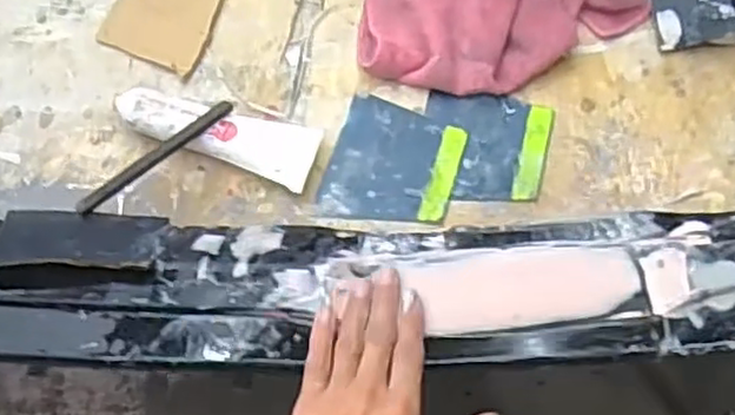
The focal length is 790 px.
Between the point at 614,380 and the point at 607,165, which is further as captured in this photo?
the point at 614,380

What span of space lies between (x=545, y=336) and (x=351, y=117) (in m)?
0.24

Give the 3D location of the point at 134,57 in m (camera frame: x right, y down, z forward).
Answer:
(-0.201, -0.130, 0.679)

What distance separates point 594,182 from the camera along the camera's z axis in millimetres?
581

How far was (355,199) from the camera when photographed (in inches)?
23.56

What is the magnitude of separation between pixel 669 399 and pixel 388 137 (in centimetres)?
65.4

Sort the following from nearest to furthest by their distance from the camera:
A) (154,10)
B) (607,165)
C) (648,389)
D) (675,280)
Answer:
(675,280), (607,165), (154,10), (648,389)

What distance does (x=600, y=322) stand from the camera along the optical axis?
1.619ft

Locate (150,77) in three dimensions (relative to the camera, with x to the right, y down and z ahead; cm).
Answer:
(-18.5, -11.1, 66.7)

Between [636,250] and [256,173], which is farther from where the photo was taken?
[256,173]

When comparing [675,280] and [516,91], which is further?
[516,91]

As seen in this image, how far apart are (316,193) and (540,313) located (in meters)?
0.20

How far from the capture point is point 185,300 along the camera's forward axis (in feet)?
1.68

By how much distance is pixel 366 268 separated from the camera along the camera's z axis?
521 millimetres

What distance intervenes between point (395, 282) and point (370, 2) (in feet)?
0.86

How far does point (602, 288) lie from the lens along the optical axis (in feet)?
1.64

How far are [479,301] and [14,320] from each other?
31.2cm

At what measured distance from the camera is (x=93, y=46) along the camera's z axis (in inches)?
27.16

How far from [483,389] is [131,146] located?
656 millimetres

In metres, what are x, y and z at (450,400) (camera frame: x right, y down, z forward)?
(0.116, 0.270, 1.100)

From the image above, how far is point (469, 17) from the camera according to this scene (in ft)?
2.04

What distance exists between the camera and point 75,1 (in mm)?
711

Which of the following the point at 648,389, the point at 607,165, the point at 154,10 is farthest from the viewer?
the point at 648,389
